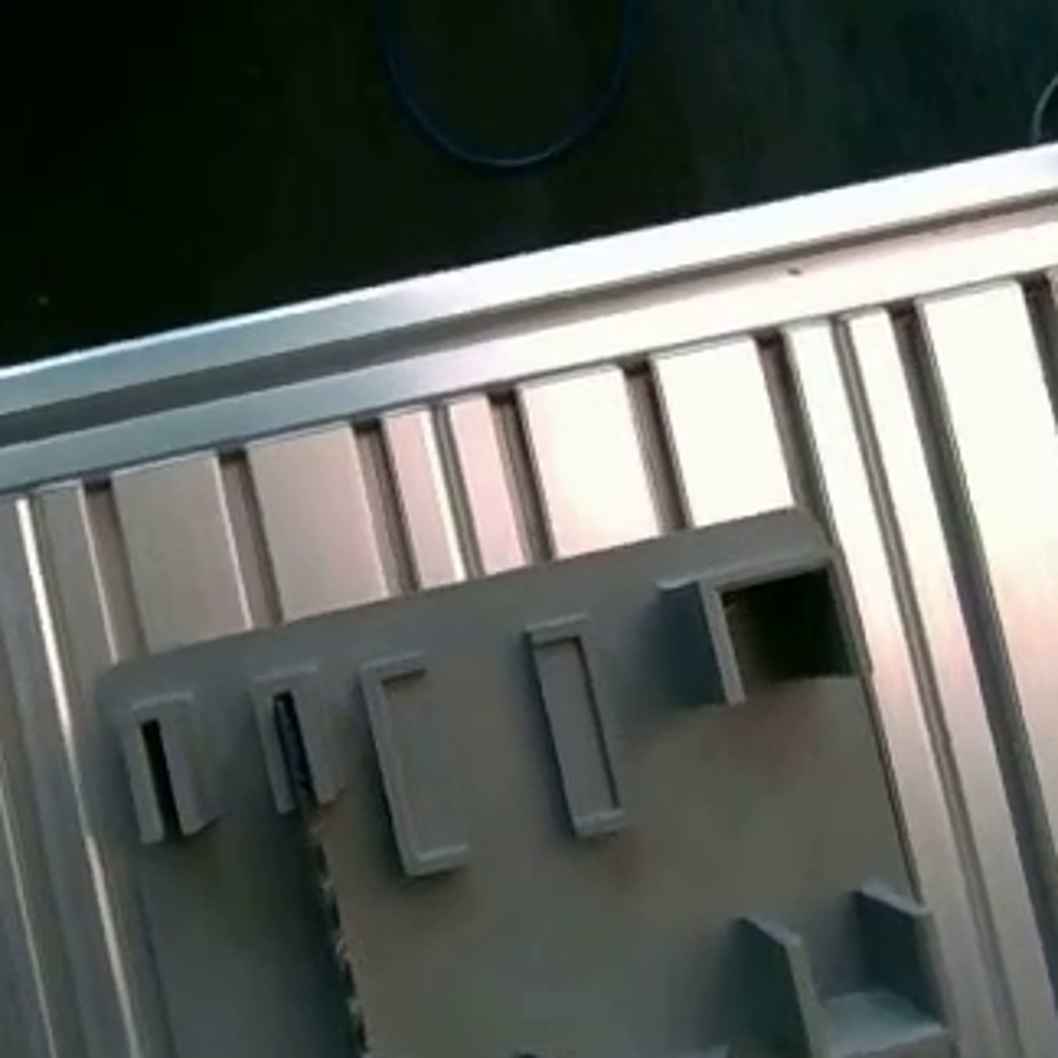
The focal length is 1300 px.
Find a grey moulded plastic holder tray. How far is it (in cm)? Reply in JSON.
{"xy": [576, 795], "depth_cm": 34.8}
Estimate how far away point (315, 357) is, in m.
0.372
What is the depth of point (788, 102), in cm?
118.2
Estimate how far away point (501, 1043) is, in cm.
35.4
